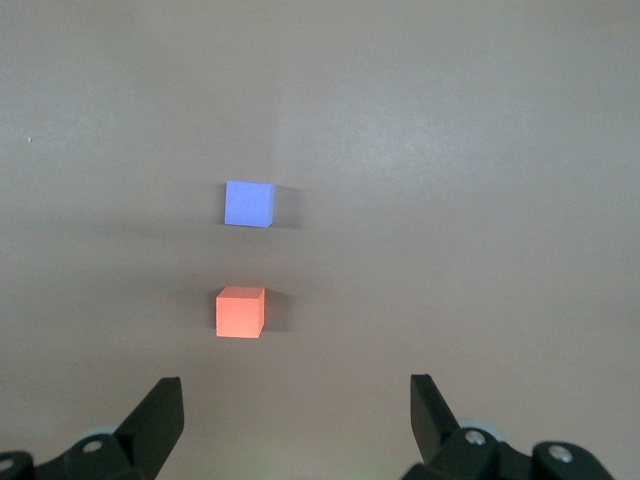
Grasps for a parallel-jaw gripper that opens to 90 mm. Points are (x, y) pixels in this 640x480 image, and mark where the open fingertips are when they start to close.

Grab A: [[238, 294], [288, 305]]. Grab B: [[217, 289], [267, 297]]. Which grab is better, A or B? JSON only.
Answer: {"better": "B", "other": "finger_hits_object"}

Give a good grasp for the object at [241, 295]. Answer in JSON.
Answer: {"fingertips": [[214, 298], [269, 307]]}

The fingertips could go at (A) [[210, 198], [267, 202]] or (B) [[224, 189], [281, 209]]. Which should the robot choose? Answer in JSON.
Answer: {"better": "B", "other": "finger_hits_object"}

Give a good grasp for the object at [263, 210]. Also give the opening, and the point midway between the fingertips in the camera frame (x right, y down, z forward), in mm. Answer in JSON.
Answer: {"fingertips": [[223, 200], [280, 205]], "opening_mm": 82, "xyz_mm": [-102, -56, 558]}

